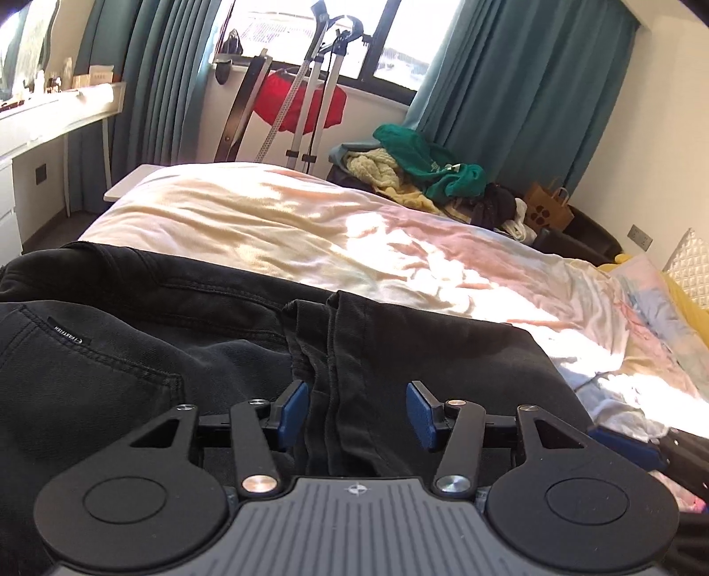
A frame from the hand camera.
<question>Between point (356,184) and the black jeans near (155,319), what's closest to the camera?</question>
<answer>the black jeans near (155,319)</answer>
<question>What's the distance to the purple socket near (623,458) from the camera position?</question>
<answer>no purple socket in this image</answer>
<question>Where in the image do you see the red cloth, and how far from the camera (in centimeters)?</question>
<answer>(273,99), 106.1 cm</answer>
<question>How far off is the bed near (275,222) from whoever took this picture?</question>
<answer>46.5 cm</answer>
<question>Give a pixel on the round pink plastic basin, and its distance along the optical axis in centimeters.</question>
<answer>not in frame</answer>
